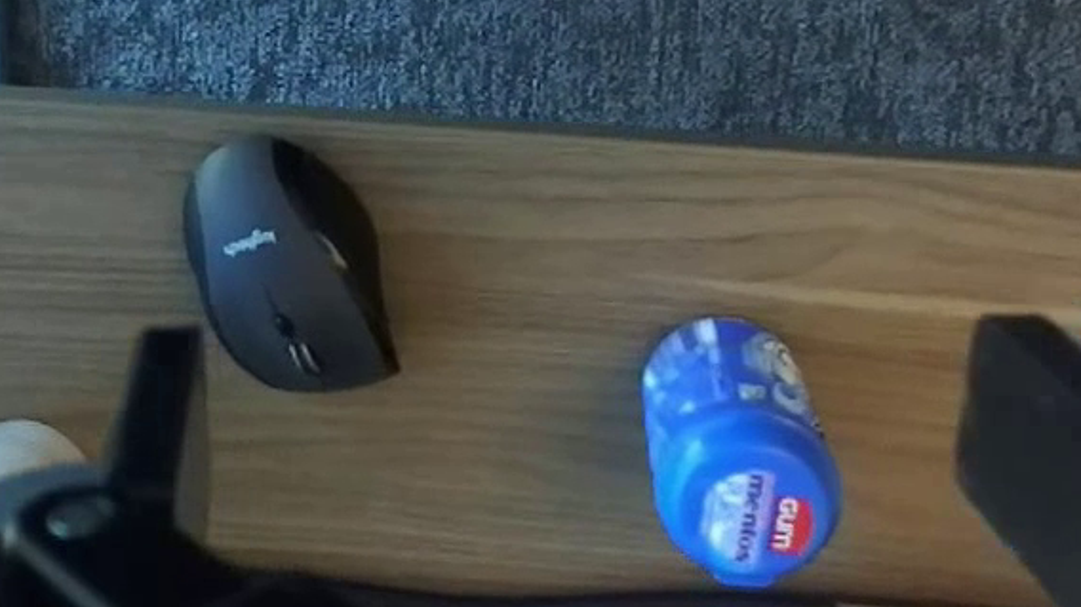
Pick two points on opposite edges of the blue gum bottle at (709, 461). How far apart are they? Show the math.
Real size: about 5.4 cm
Edge pixels: (651, 483), (816, 421)
Size in the image = sqrt((816 - 651)^2 + (483 - 421)^2) = 176 px
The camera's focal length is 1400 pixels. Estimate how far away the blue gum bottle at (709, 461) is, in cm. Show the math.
Distance from the camera = focal length * real size / size in the image = 1400 * 5.4 / 176 = 43.0 cm
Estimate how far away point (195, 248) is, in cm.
51.6
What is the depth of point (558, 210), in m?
0.509
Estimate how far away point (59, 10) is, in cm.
128.1
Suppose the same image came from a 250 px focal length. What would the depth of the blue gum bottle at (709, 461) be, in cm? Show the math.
Distance from the camera = focal length * real size / size in the image = 250 * 5.4 / 176 = 7.7 cm
